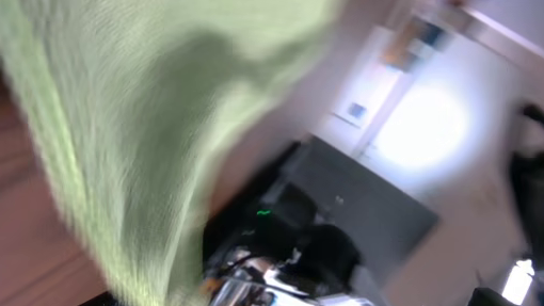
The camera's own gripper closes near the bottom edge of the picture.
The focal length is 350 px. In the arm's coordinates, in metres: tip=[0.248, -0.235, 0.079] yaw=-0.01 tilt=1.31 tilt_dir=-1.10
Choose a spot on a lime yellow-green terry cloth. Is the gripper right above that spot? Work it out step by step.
Lime yellow-green terry cloth: at (147, 68)
Going straight down, the gripper lands at: (32, 139)
Gap right in the image ~ 0.038 m
Gap up in the image ~ -0.026 m (measured parallel to the ground, though from here the point appears above the landing spot)
Image right, in the arm's axes = (cos(yaw), sin(yaw)) = (cos(-0.01), sin(-0.01)) = (1.000, -0.010)
Image up, in the arm's axes = (-sin(yaw), cos(yaw)) = (0.010, 1.000)
Move = gap right * image right + gap up * image up = 0.038 * (1.000, -0.010) + (-0.026) * (0.010, 1.000) = (0.038, -0.026) m
New position = tip + move = (0.248, -0.235) + (0.038, -0.026) = (0.286, -0.261) m
Distance to move = sqrt(0.038**2 + (-0.026)**2) = 0.046 m
Lined up (within 0.02 m)? 0.046 >= 0.02, so no
